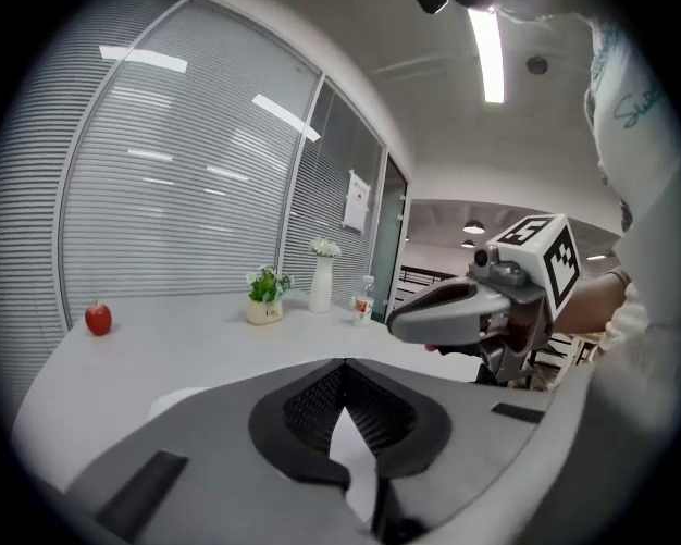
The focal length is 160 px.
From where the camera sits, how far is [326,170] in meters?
1.135

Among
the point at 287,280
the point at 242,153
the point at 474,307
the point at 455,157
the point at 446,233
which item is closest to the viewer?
the point at 474,307

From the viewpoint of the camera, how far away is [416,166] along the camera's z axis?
2.484m

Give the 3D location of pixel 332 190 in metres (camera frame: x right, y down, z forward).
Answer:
(-0.067, -0.648, 1.225)

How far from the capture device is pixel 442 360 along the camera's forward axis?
15.54 inches

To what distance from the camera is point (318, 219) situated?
3.831ft

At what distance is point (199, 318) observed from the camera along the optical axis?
17.48 inches

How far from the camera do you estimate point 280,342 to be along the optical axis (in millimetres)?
421

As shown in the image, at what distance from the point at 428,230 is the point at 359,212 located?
375.0 centimetres

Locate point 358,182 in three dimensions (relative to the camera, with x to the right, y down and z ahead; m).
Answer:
(0.166, -0.857, 1.436)

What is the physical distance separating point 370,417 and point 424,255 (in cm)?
542.9

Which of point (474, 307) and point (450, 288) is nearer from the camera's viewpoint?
point (474, 307)

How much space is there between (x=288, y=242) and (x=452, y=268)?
4999mm

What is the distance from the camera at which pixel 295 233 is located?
3.409ft

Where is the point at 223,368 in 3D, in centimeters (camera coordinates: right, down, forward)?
(-24.4, 19.7, 27.1)

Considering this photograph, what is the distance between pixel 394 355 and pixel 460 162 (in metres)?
3.183

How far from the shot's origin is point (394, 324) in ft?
0.446

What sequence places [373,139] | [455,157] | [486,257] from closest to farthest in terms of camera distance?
1. [486,257]
2. [373,139]
3. [455,157]

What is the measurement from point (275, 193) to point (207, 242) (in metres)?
0.467

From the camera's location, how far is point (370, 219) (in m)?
1.751

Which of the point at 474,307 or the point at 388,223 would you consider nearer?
the point at 474,307

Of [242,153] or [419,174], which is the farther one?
[419,174]

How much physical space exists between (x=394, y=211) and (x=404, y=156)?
0.902m
